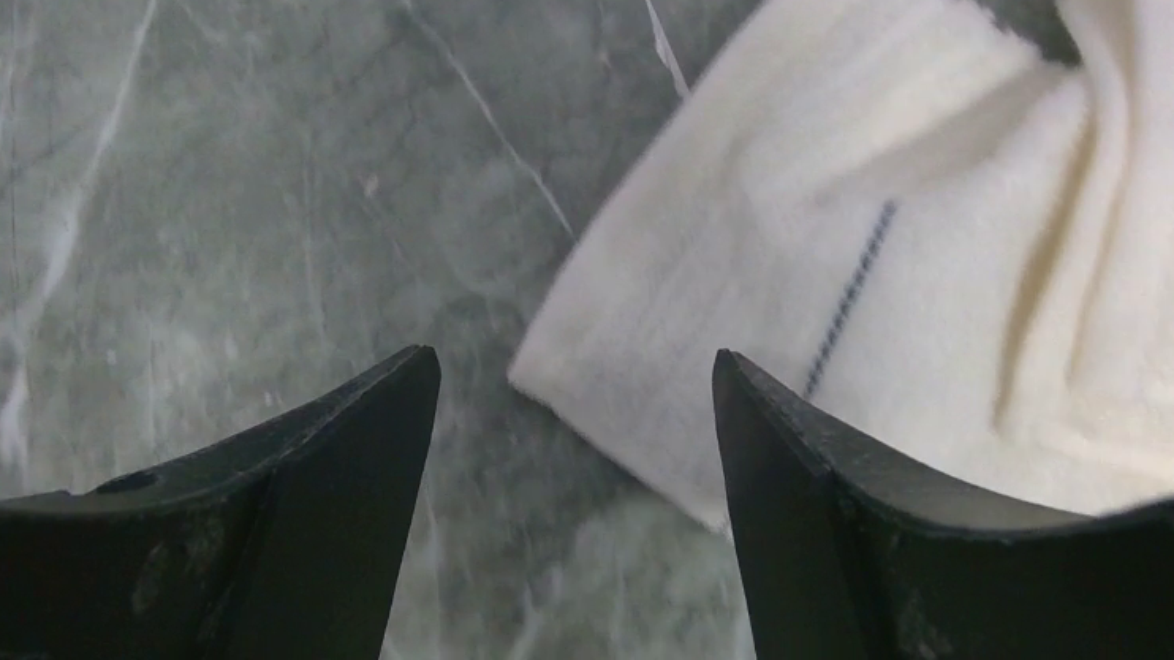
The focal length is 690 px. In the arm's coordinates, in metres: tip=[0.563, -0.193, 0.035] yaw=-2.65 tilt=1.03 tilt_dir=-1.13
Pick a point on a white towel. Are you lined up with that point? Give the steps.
White towel: pixel (935, 217)
Spot straight below the gripper: (568, 366)
Error right in the image ~ 0.083 m
Error up in the image ~ 0.035 m
Image right, in the arm's axes = (cos(yaw), sin(yaw)) = (cos(-2.65), sin(-2.65)) = (-0.882, -0.472)
Image up, in the arm's axes = (-sin(yaw), cos(yaw)) = (0.472, -0.882)
Move = error right * image right + error up * image up = 0.083 * (-0.882, -0.472) + 0.035 * (0.472, -0.882) = (-0.057, -0.070) m
New position = tip + move = (0.563, -0.193) + (-0.057, -0.070) = (0.506, -0.263) m
Length of the move = sqrt((-0.057)**2 + (-0.070)**2) = 0.090 m
Lined up (within 0.02 m)? 0.090 >= 0.02, so no
